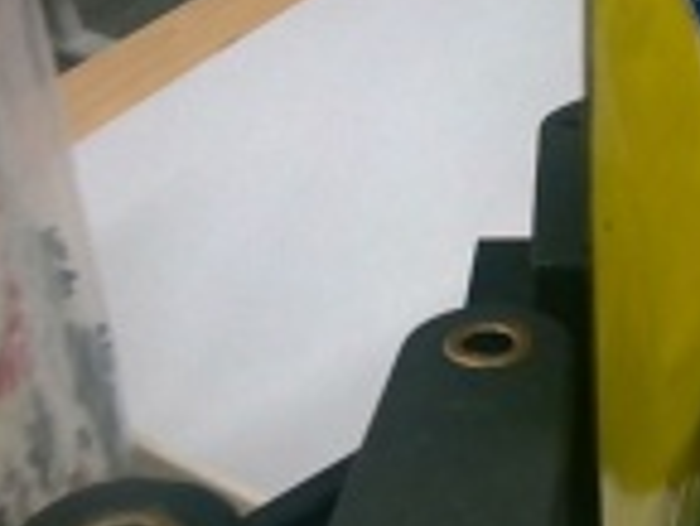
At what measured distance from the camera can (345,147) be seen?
0.488 metres

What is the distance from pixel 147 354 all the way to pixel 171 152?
0.134m

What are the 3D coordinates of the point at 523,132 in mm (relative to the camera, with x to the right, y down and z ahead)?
(79, -59, 472)

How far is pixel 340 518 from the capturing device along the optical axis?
63 mm

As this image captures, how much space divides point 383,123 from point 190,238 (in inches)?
4.10

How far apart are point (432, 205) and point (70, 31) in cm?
175.4

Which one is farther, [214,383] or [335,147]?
[335,147]

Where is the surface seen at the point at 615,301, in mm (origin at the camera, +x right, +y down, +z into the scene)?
(18, 3, 72)

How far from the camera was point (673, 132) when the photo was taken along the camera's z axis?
7.4cm

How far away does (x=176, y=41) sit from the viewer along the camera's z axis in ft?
2.062

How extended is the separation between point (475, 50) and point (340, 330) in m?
0.203

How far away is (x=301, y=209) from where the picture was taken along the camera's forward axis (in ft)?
1.502

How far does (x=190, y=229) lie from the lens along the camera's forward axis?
0.460 metres

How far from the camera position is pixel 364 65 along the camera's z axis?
0.541 m

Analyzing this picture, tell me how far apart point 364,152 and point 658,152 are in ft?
1.355

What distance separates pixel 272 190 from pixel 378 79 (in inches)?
3.69

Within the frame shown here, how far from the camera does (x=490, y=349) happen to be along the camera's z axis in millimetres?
80

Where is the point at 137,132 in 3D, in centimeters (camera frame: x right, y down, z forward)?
(-9.5, -6.2, 52.8)

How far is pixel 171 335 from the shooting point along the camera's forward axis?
0.412 metres
